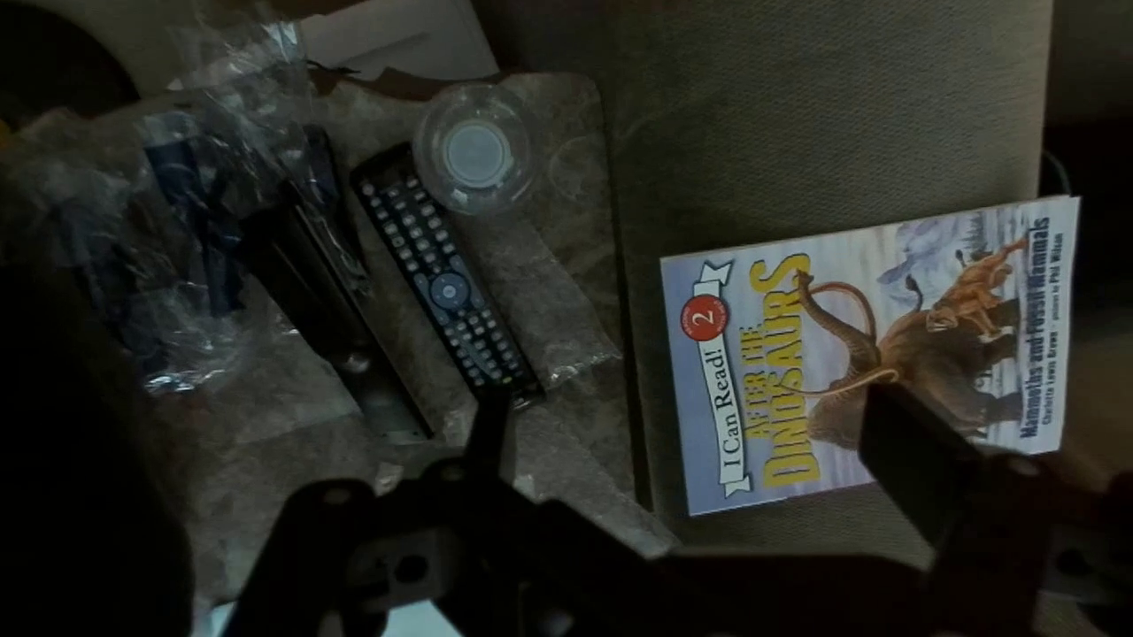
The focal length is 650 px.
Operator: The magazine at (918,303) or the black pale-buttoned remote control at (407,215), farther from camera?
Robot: the black pale-buttoned remote control
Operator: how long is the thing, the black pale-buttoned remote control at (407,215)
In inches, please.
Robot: 8.0 inches
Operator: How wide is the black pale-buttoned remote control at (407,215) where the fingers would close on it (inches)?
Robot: 1.7 inches
